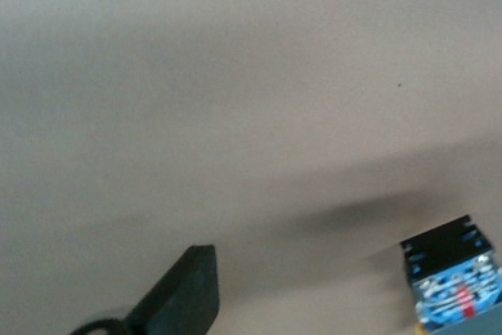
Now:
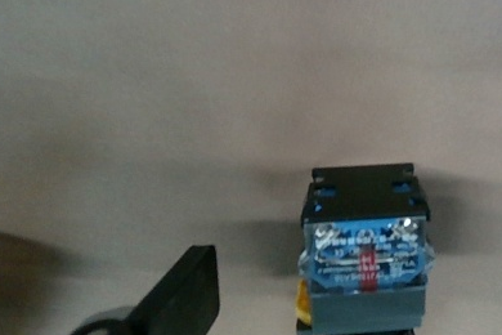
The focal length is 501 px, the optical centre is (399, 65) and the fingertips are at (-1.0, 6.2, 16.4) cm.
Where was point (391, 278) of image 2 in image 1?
[483, 301]
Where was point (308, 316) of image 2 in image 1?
out of view
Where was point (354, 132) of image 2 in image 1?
[420, 206]
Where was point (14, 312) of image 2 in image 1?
out of view
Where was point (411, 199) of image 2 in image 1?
[477, 241]
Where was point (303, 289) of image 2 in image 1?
[424, 330]
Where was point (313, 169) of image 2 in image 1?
[400, 242]
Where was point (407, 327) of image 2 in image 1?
out of view
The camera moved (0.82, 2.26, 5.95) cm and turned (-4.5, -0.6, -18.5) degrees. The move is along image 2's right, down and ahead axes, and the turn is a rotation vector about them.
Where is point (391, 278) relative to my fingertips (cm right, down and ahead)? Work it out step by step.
Match in image 1: (483, 301)
Lens distortion: small
Without the rotation = (483, 301) rotated by (4.5, 0.6, 18.5) degrees = (415, 270)
Disparity in x = 415 − 391 = 24 px
Pixels from centre = 415 − 399 = 16 px
Depth = (focal length × move right − pixels from centre × move ahead) / disparity = (501 × 0.82 − 16 × 5.95) / 24 = (410.82 − 95.2) / 24 = 315.62 / 24 = 13.2 cm
Right of the camera = (x − centre x) × depth / focal length = (391 − 399) × 13.2 / 501 = -0.2 cm
Down from the camera = (y − centre y) × depth / focal length = (278 − 65) × 13.2 / 501 = 5.6 cm
Offset = (right, down, depth) − fingertips = (-0.2, 5.6, 13.2) − (-1.0, 6.2, 16.4) = (0.8, -0.6, -3.2) cm
Between the fingers? maybe
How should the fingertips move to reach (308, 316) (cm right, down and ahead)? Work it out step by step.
Match in image 1: out of view, so can't triangulate
Estimated depth ≈ 14.7 cm
Right of the camera = (x − centre x) × depth / focal length = (308 − 399) × 14.7 / 501 = -2.7 cm
Down from the camera = (y − centre y) × depth / focal length = (316 − 65) × 14.7 / 501 = 7.4 cm
Offset = (right, down, depth) − fingertips = (-2.7, 7.4, 14.7) − (-1.0, 6.2, 16.4) = (-1.7, 1.2, -1.7) cm
Between the fingers? maybe
